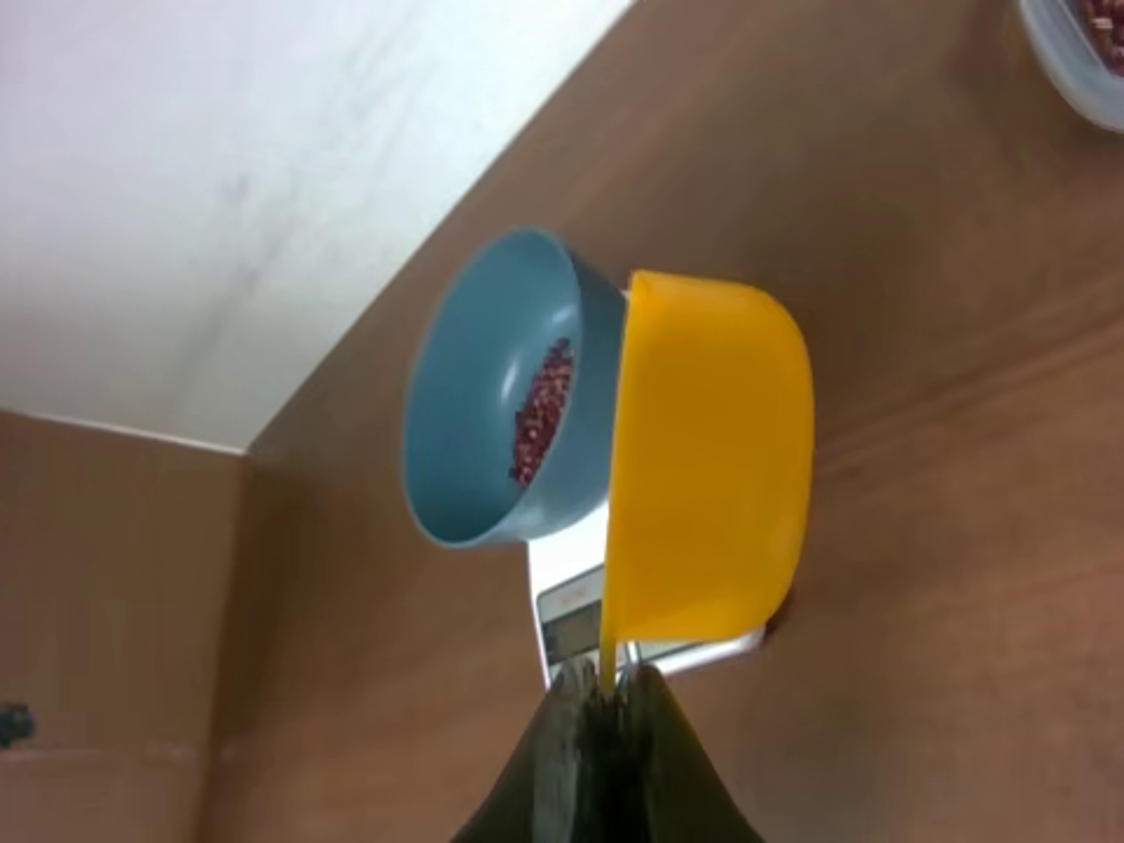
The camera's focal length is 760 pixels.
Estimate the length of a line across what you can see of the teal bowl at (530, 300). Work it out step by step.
Actual size ≈ 16.1 cm
Edges: (497, 542), (528, 229)
Size in pixels = √((528 − 497)² + (542 − 229)²) = 315 px
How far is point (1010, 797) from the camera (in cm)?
25.4
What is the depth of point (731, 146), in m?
0.446
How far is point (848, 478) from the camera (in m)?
0.332
